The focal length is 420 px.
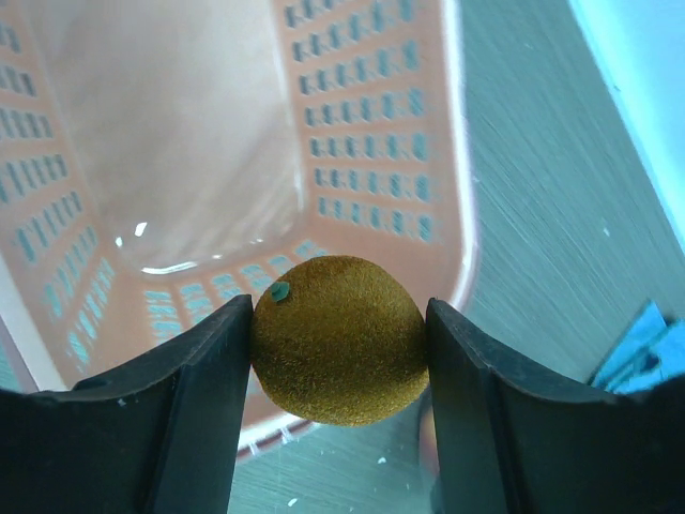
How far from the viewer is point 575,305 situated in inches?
22.61

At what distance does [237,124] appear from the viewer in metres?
0.31

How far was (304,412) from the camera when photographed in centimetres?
12.3

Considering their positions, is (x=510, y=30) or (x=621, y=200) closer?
(x=510, y=30)

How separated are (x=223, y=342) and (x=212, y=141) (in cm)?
23.9

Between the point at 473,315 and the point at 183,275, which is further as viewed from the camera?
the point at 473,315

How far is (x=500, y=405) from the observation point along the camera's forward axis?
0.139 feet

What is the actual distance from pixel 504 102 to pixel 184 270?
0.35 metres

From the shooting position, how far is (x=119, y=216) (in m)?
0.28

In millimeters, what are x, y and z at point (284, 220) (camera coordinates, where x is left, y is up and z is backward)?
(48, 31, -343)

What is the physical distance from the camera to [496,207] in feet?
1.50

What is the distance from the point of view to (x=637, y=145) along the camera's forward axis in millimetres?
558

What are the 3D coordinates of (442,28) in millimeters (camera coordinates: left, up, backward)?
(-43, 100, -180)

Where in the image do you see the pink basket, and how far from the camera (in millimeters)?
[353, 129], 267 millimeters

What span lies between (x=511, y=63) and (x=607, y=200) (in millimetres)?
255

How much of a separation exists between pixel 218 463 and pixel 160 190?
0.27 m

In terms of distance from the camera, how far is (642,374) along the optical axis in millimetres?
651

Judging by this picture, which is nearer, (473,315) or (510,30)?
(510,30)

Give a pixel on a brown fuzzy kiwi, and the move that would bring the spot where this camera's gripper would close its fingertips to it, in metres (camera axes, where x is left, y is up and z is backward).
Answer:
(340, 341), offset (-0.002, -0.007, 0.030)
